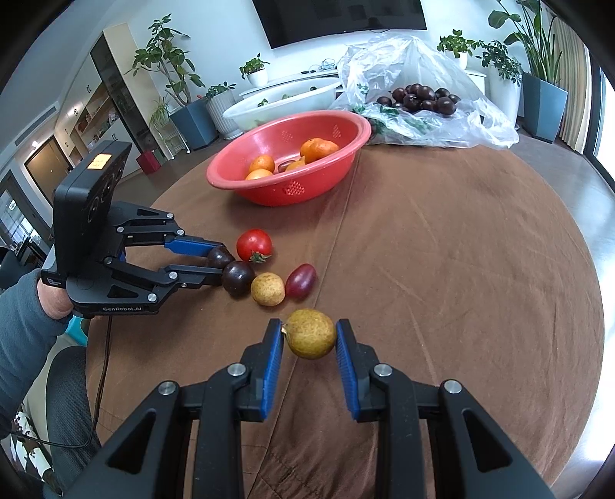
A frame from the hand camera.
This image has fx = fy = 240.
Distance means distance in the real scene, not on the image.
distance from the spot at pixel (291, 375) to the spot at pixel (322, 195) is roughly 18.3 centimetres
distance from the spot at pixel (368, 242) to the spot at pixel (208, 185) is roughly 29.2 centimetres
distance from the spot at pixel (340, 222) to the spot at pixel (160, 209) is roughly 34.5 centimetres
